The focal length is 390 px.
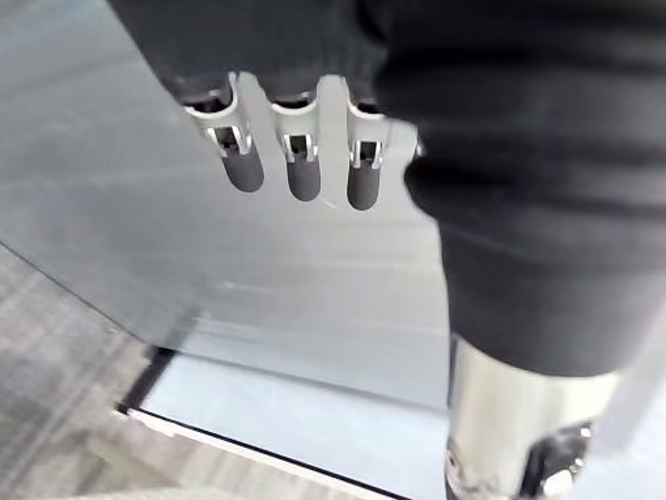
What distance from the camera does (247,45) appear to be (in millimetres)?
70

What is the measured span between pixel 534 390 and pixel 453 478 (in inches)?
2.39

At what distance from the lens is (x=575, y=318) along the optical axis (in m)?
0.071

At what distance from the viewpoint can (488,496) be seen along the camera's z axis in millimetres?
111

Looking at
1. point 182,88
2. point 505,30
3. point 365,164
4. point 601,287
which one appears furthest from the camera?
point 365,164

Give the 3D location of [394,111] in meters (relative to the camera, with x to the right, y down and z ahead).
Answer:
(0.010, -0.023, 0.065)

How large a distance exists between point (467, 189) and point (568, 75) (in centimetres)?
2.2

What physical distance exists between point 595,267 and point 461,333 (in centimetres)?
3.7

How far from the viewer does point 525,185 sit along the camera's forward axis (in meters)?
0.056

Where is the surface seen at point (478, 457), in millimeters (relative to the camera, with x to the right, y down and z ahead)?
(42, 60, 109)

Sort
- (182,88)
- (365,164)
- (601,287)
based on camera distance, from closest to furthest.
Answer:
1. (601,287)
2. (182,88)
3. (365,164)

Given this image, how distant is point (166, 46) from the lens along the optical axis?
0.264 feet

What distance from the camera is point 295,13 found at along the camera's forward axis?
58 mm

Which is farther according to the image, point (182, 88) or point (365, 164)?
point (365, 164)

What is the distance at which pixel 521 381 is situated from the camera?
8.2 centimetres

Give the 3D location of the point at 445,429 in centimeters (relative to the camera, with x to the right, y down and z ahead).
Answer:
(14.9, 24.0, 50.6)

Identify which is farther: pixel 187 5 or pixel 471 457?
pixel 471 457

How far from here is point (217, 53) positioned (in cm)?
7.5

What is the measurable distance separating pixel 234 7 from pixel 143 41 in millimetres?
32

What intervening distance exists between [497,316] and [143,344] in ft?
3.004

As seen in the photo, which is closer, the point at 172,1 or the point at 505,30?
the point at 505,30

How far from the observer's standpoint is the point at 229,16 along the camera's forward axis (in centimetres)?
6.6
